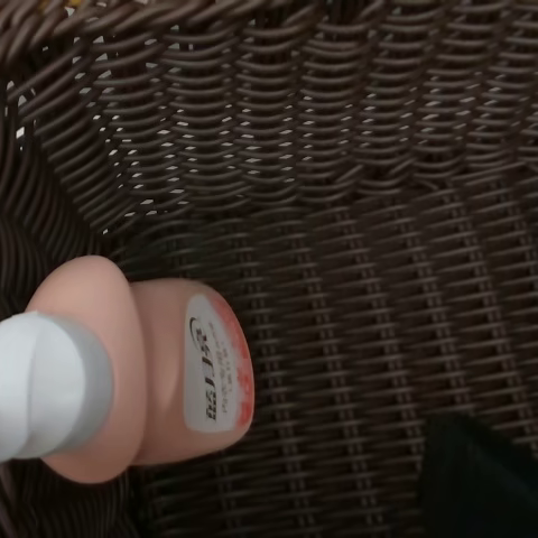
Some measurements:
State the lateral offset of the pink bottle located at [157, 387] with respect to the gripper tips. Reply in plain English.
Maybe 10 mm to the left.
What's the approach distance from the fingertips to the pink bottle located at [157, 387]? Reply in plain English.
Approx. 39 mm.
